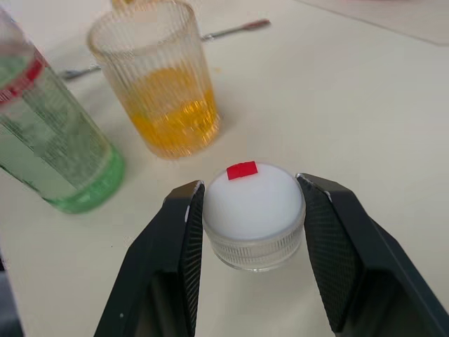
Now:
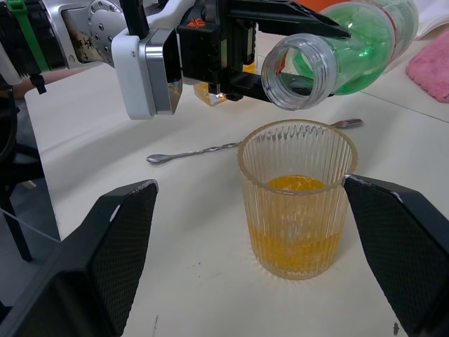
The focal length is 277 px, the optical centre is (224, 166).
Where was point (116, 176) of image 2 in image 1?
hidden
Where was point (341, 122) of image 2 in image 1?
[249, 24]
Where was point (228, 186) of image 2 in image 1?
hidden
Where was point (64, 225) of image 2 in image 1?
out of view
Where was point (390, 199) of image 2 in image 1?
on the gripper
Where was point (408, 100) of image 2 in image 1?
out of view
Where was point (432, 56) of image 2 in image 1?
out of view
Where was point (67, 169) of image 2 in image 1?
out of view
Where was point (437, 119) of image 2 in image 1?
[341, 16]
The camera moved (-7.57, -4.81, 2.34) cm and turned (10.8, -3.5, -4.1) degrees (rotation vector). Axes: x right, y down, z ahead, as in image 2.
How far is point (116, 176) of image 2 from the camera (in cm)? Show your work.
In image 1: hidden, so can't triangulate
Depth ≈ 31.3 cm
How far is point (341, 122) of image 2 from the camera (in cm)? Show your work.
In image 1: (249, 24)
Lens distortion: small
With the camera's turn undone = (249, 24) rotated by (-10.8, 3.5, 4.1) degrees = (271, 86)
Disparity in x = 271 - 341 = -70 px
Pixels from centre = 271 - 224 = 47 px
Depth = (focal length · move right - pixels from centre · move ahead) / disparity = (277 · (-7.57) - 47 · 2.34) / (-70) = (-2096.89 - 109.98) / (-70) = -2206.87 / (-70) = 31.5 cm
